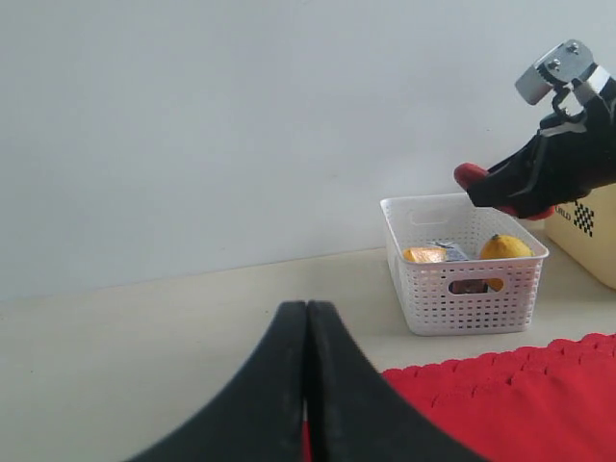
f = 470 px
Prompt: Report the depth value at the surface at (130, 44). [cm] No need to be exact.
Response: 52 centimetres

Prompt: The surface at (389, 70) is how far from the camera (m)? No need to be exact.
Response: 0.56 metres

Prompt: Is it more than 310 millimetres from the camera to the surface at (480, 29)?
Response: yes

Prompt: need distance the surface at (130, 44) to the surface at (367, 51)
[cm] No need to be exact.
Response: 26 centimetres

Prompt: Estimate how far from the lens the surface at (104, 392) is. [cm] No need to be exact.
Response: 42 centimetres

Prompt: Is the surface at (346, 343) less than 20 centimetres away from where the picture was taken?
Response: yes

